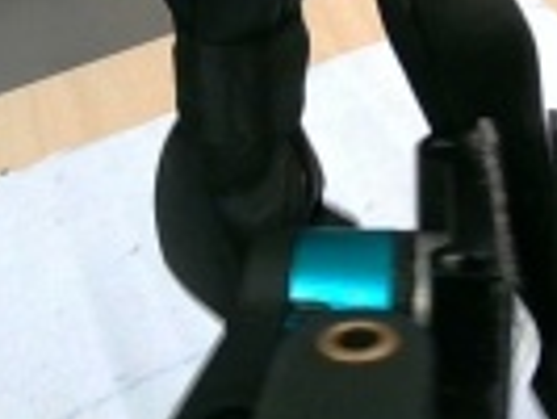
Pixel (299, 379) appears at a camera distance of 2.5 inches.
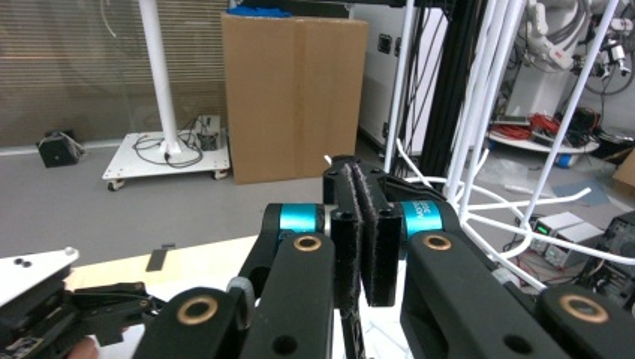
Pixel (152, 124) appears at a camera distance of 91.5 inches.
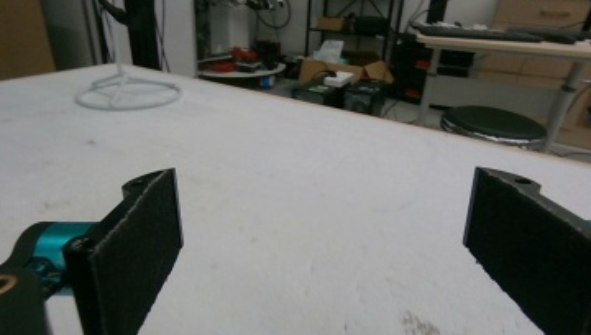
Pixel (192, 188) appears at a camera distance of 11.0 inches.
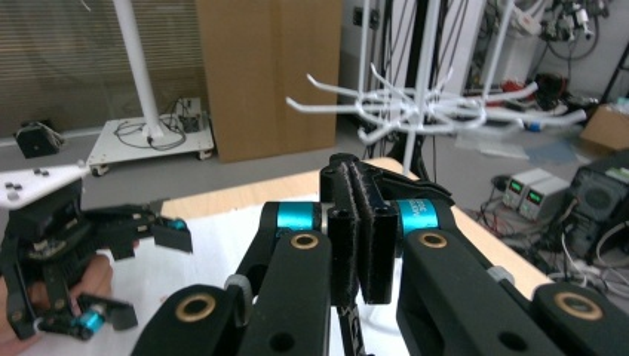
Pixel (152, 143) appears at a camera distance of 76.9 inches.
